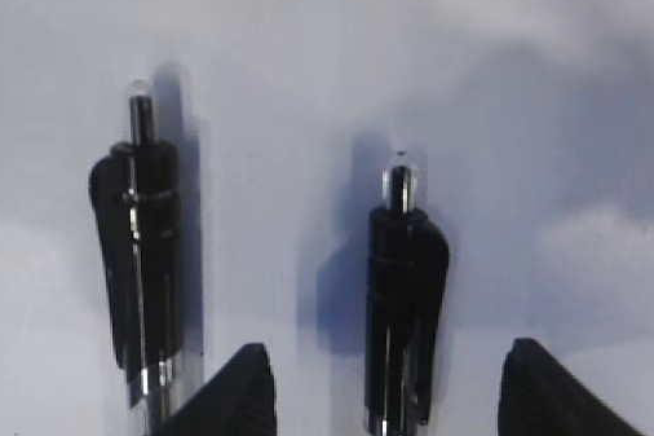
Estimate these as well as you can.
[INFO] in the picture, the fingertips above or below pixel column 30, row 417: above
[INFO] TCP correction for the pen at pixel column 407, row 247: right: 0.5 cm, up: 2.0 cm
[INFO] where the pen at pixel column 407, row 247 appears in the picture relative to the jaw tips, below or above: above
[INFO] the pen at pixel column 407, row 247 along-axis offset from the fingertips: 0.7 cm
